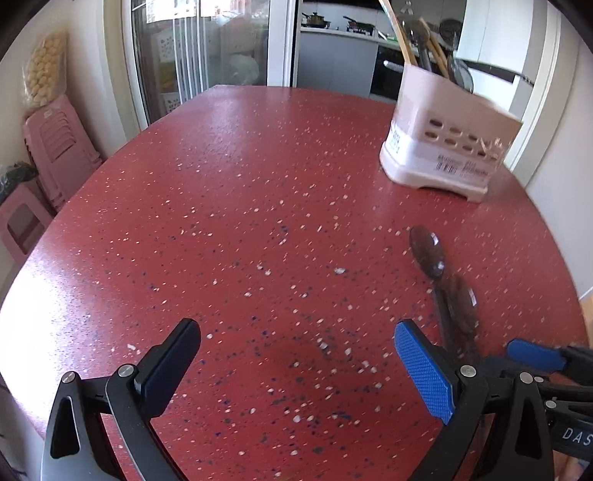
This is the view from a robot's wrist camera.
Depth to the speckled red table located at (233,205), please. Roughly is fine. Spell it out.
Answer: Twenty-one centimetres
Depth to point (276,125), please. Roughly is fine. Spell it out.
Answer: Thirty-three centimetres
Depth to point (242,159), please. Roughly is fine. Spell it out.
Answer: Twenty-six centimetres
Depth to point (183,302), please. Roughly is fine. Spell it out.
Answer: Fourteen centimetres
Depth to point (369,211), please. Roughly is fine. Spell it out.
Answer: Twenty-one centimetres
Depth to point (277,148), please. Roughly is fine. Spell it out.
Answer: Twenty-eight centimetres
